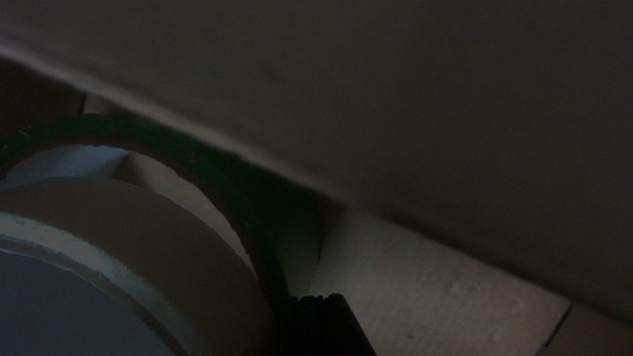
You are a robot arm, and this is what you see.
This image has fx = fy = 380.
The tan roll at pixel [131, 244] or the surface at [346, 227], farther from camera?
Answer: The surface at [346, 227].
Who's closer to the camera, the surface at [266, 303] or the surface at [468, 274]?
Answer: The surface at [266, 303].
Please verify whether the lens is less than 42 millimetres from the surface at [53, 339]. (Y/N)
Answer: N.
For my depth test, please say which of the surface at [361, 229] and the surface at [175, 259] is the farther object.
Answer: The surface at [361, 229].
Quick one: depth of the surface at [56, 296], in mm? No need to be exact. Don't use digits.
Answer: Ninety-six millimetres.
